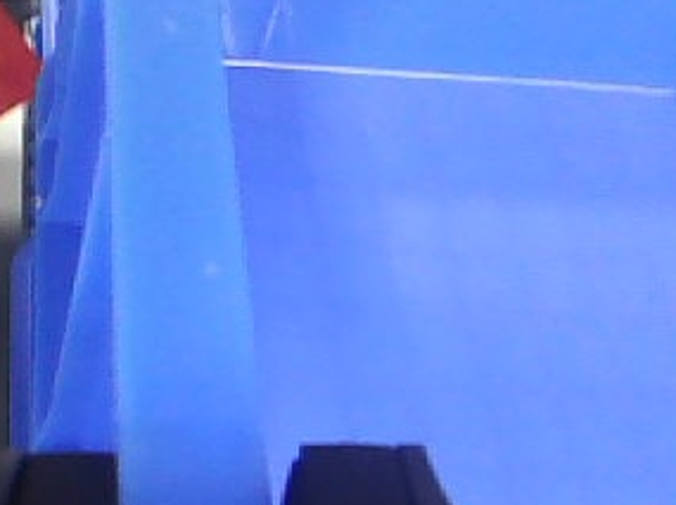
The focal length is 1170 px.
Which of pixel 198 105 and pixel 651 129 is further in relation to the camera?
pixel 651 129

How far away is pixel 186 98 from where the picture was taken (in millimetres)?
140

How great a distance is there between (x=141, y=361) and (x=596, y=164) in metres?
0.274

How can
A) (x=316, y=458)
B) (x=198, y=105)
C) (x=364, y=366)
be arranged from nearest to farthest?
(x=316, y=458) → (x=198, y=105) → (x=364, y=366)

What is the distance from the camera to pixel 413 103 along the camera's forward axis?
0.359 m

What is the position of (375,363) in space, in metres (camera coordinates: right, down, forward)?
(0.010, 0.029, 0.313)

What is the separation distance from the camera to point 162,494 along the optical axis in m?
0.105

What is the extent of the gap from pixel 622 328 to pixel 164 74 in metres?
0.224

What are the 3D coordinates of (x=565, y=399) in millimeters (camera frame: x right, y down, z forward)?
(57, 37, 315)

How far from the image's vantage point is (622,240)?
1.179ft

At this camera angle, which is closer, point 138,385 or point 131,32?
point 138,385

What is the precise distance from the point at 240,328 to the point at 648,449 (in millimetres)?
222

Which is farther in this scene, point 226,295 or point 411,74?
point 411,74

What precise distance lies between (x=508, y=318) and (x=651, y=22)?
101mm

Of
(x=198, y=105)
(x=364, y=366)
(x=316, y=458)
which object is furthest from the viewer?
(x=364, y=366)

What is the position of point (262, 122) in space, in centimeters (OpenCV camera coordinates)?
(-2.3, -3.9, 35.4)

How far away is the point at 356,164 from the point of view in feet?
1.151

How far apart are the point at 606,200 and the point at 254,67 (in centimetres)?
11.3

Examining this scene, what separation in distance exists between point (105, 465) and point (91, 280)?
0.255ft

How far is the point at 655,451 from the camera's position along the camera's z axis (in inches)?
12.65

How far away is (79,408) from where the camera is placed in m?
0.224

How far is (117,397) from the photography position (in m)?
0.116

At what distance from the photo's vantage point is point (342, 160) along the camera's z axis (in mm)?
350
